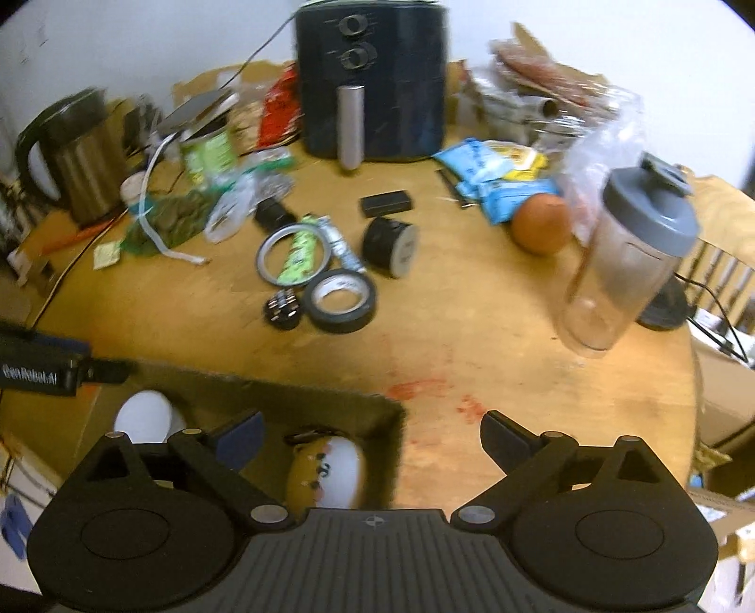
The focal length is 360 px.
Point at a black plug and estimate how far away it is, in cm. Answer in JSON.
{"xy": [282, 309], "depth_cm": 33.5}
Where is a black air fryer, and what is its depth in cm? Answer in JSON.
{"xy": [373, 80], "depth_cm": 42.9}
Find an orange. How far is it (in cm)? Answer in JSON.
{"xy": [543, 224], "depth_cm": 36.9}
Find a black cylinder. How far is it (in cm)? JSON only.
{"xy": [392, 245], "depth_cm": 33.8}
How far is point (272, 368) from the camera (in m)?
0.316
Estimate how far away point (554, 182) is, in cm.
44.9
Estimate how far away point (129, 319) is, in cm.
35.7
